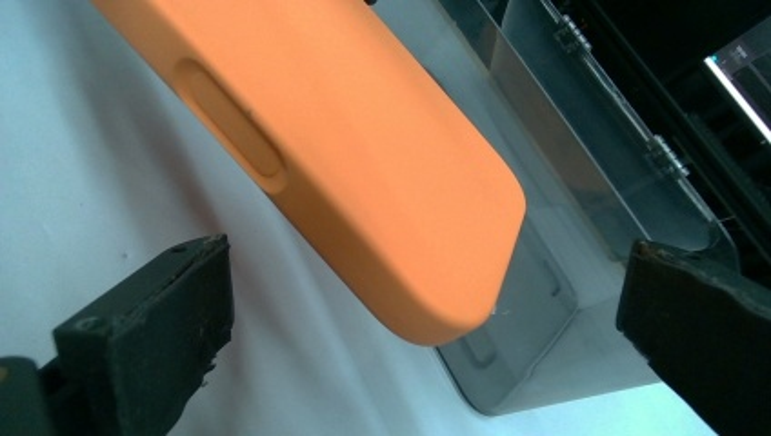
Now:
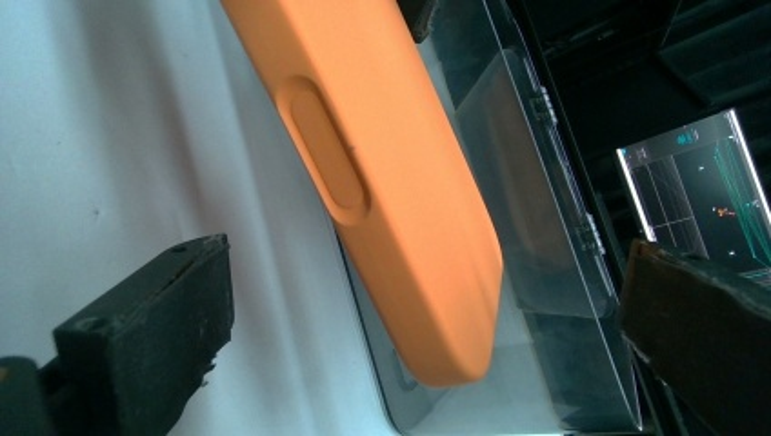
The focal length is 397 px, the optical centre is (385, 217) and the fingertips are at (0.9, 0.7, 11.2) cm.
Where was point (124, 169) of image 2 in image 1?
[143, 214]
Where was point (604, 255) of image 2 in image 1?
[689, 177]
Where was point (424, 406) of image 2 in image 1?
[509, 379]
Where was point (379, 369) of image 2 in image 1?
[445, 357]
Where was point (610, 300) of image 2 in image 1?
[710, 227]
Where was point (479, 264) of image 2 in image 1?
[478, 205]
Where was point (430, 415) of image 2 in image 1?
[518, 386]
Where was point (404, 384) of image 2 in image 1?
[477, 362]
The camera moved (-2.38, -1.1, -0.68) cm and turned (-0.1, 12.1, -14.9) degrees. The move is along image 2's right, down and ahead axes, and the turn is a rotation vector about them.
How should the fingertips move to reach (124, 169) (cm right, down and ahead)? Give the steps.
In image 1: (143, 214)
Lens distortion: small
With the camera's turn undone = (143, 214) rotated by (0.1, -12.1, 14.9) degrees = (21, 128)
Shift in x = 21 − 124 = -103 px
Pixels from centre = 21 − 385 = -364 px
Depth = (focal length × move right − pixels from centre × move ahead) ÷ shift = (397 × (-2.38) − (-364) × (-0.68)) ÷ (-103) = (-944.86 − 247.52) ÷ (-103) = -1192.38 ÷ (-103) = 11.6 cm
Right of the camera = (x − centre x) × depth ÷ focal length = (124 − 385) × 11.6 ÷ 397 = -7.6 cm
Down from the camera = (y − centre y) × depth ÷ focal length = (169 − 217) × 11.6 ÷ 397 = -1.4 cm
From the fingertips = (right, down, depth) − fingertips = (-7.6, -1.4, 11.6) − (0.9, 0.7, 11.2) = (-8.5, -2.1, 0.4) cm
Would the fingertips close on that exact spot? no
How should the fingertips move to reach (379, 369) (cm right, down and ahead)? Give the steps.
In image 1: (445, 357)
Lens distortion: small
With the camera's turn undone = (445, 357) rotated by (0.1, -12.1, 14.9) degrees = (324, 356)
Shift in x = 324 − 379 = -55 px
Pixels from centre = 324 − 385 = -61 px
Depth = (focal length × move right − pixels from centre × move ahead) ÷ shift = (397 × (-2.38) − (-61) × (-0.68)) ÷ (-55) = (-944.86 − 41.48) ÷ (-55) = -986.34 ÷ (-55) = 17.9 cm
Right of the camera = (x − centre x) × depth ÷ focal length = (379 − 385) × 17.9 ÷ 397 = -0.3 cm
Down from the camera = (y − centre y) × depth ÷ focal length = (369 − 217) × 17.9 ÷ 397 = 6.9 cm
From the fingertips = (right, down, depth) − fingertips = (-0.3, 6.9, 17.9) − (0.9, 0.7, 11.2) = (-1.2, 6.2, 6.7) cm
Would the fingertips close on that exact spot? no
